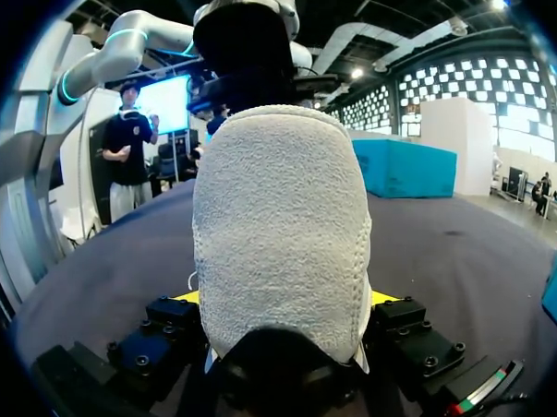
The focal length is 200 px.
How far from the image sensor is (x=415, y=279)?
5.57 inches

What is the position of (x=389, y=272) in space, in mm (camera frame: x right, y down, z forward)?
(107, 61, 159)

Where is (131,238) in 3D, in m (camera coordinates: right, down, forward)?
(-0.249, 0.047, 0.257)

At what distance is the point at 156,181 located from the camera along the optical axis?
291.4 centimetres

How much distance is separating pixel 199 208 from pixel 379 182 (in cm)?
44.8

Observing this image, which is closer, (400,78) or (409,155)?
(409,155)

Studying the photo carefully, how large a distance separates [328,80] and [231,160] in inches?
5.16

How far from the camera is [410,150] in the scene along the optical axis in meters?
0.371

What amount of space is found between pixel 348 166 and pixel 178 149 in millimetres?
4169

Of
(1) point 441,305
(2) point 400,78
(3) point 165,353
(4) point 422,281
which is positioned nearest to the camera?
(3) point 165,353

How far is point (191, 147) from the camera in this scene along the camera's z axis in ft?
12.768

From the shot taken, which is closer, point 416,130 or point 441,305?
point 441,305

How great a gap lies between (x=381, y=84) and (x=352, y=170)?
7305mm

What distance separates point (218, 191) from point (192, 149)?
14.603ft

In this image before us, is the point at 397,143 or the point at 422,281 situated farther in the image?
the point at 397,143

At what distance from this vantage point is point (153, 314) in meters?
0.061

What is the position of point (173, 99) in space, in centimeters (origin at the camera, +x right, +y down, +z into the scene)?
(-111.8, -116.3, 159.8)

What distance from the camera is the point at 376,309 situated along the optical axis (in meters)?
0.069

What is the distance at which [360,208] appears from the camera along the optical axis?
0.201 feet

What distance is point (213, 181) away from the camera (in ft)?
0.206

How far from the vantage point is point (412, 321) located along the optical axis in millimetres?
56

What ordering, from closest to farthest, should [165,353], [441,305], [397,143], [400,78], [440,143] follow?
[165,353] < [441,305] < [397,143] < [440,143] < [400,78]

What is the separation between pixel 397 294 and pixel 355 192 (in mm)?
125
